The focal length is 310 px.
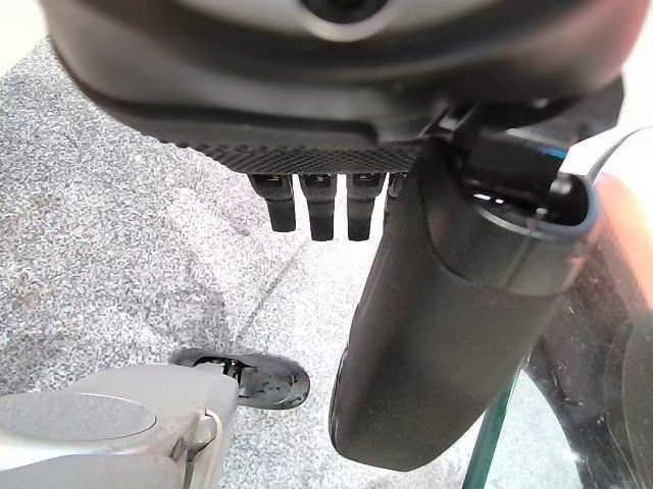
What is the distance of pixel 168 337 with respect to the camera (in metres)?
0.413

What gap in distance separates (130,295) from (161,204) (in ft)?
0.450

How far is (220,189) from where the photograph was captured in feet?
1.613

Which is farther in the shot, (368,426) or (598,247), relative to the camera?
(598,247)

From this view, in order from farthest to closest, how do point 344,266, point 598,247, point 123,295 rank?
point 344,266
point 123,295
point 598,247

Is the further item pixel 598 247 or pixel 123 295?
pixel 123 295

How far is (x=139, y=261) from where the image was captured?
427mm

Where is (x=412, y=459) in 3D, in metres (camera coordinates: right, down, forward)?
(0.020, 0.058, 0.088)

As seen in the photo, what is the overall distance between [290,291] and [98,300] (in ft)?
0.811

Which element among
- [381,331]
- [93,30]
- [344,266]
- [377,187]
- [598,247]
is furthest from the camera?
[344,266]

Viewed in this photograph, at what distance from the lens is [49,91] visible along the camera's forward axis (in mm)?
450

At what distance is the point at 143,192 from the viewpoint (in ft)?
1.485

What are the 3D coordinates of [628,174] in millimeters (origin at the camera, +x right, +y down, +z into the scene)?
(246, -69, 266)

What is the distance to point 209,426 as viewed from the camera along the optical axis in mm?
166

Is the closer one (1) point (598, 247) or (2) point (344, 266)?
(1) point (598, 247)

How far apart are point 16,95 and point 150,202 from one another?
244 millimetres

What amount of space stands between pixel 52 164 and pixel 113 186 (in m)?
0.081

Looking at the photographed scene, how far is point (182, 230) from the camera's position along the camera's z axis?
0.455 m

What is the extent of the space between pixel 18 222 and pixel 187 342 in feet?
0.859

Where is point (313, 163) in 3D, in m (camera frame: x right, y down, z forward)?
(-0.008, -0.027, 0.092)

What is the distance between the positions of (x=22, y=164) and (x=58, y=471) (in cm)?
51.8

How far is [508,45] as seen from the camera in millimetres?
44

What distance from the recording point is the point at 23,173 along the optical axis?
411 mm
